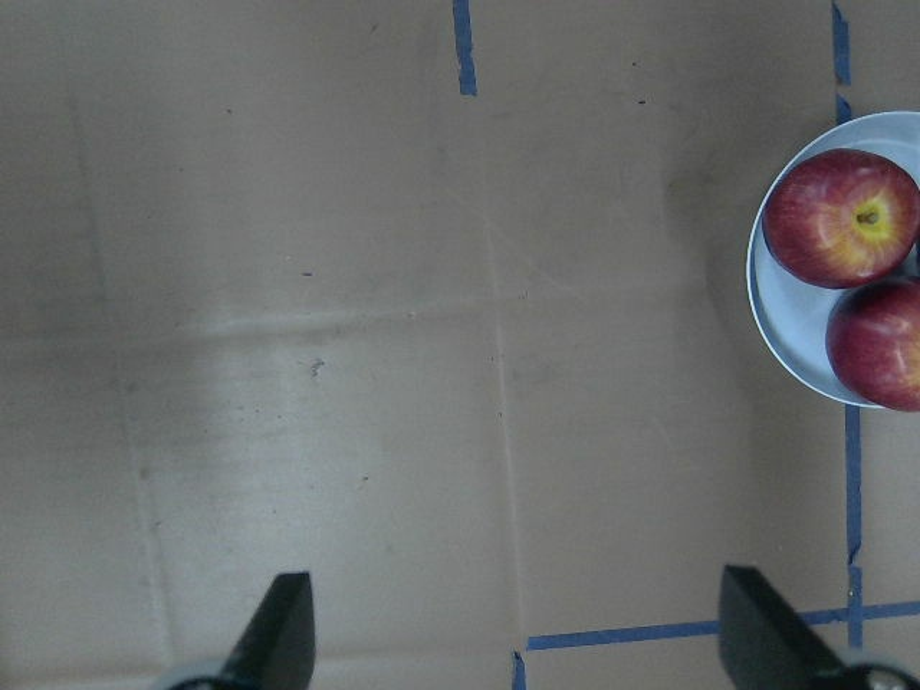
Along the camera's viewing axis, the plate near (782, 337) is 17 inches out.
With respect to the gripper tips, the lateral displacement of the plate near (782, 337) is 8 inches to the right.
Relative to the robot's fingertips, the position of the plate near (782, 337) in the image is higher.
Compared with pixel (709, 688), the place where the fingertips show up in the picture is higher.
